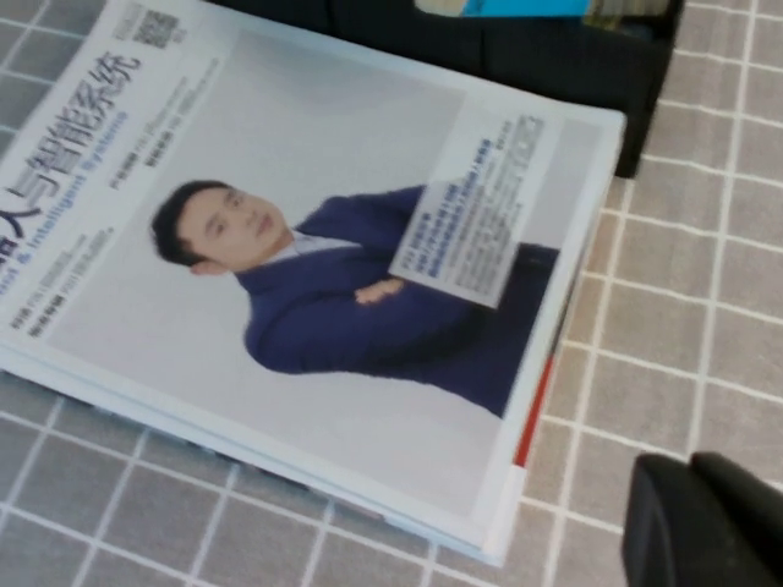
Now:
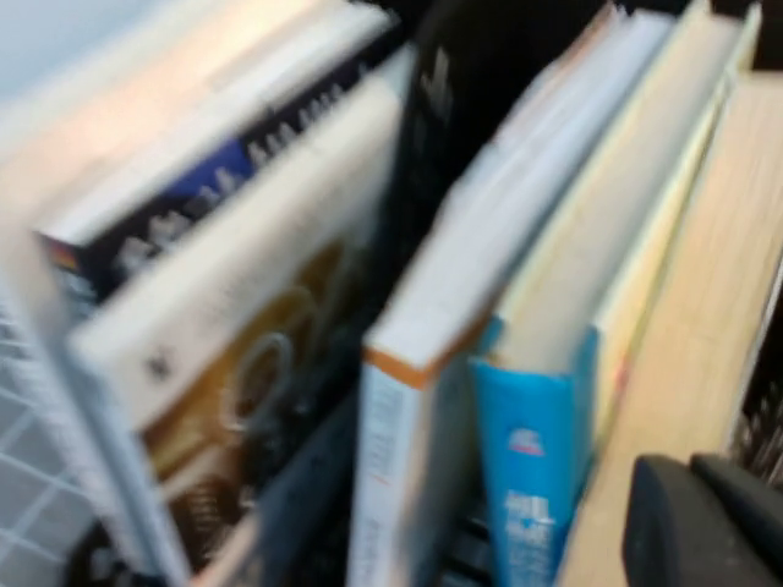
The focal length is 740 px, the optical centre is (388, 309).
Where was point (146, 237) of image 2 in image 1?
out of view
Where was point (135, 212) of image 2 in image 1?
out of view
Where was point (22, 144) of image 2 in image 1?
out of view
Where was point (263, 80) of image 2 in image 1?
out of view
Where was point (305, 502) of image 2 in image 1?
out of view
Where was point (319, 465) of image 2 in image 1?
out of view
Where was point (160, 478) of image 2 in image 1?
out of view
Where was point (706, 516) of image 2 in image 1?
on the gripper
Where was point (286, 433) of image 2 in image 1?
out of view
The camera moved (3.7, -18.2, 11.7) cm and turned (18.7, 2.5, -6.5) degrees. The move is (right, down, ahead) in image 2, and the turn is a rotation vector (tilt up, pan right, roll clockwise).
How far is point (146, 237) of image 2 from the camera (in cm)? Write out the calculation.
In image 1: out of view, so can't triangulate
Depth: about 21.1 cm
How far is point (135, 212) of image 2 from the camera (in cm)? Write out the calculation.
In image 1: out of view, so can't triangulate
Depth: about 20.7 cm
